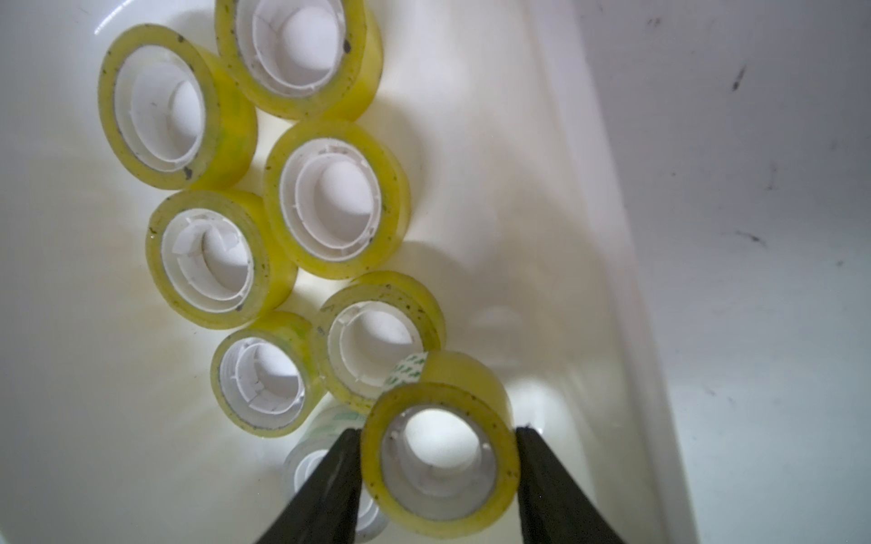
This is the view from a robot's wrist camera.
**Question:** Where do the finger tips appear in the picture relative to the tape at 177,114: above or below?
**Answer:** Below

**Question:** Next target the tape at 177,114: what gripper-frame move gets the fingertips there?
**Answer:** Left: 3.8 inches, up: 3.4 inches, forward: 2.5 inches

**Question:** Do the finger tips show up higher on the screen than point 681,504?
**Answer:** Yes

